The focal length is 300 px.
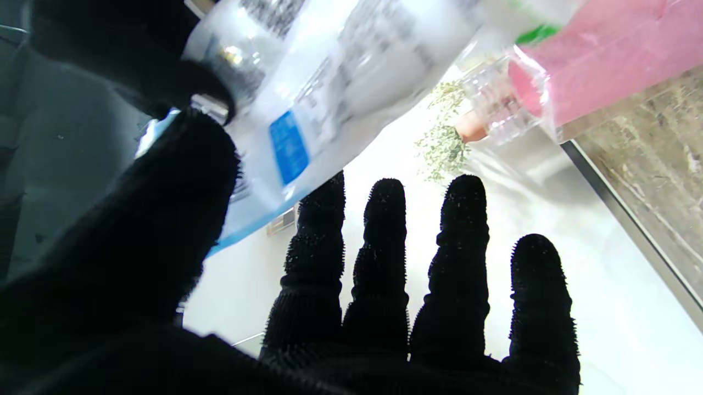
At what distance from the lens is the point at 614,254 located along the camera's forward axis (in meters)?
0.472

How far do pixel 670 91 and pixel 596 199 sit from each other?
0.344 metres

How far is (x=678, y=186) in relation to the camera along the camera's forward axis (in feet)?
0.911

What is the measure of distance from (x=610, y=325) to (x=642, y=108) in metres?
0.343

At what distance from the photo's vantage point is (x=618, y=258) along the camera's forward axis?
46.7cm

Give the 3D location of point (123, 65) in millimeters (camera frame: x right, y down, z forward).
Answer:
(-88, -52, 113)

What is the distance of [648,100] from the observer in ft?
0.830

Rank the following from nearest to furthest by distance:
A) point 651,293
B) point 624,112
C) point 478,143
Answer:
point 624,112 < point 651,293 < point 478,143

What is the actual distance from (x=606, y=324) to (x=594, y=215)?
0.571ft

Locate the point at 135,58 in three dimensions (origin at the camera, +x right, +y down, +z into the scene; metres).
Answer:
(-0.085, -0.055, 0.114)

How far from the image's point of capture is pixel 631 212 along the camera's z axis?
409 mm

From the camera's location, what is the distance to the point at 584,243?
49.9 cm

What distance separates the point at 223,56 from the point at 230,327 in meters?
0.887

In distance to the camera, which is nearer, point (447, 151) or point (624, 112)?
point (624, 112)

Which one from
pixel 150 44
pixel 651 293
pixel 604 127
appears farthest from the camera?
pixel 651 293

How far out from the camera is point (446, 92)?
75.1 cm

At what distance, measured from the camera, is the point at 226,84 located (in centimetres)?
12.1

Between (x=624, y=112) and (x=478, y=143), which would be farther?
(x=478, y=143)

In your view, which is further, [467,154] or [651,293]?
[467,154]

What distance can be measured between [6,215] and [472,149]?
3408 millimetres

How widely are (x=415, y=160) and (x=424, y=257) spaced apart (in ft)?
0.786

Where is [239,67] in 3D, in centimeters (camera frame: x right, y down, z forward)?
(-4.7, -5.4, 12.0)

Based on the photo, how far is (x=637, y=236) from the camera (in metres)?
0.437
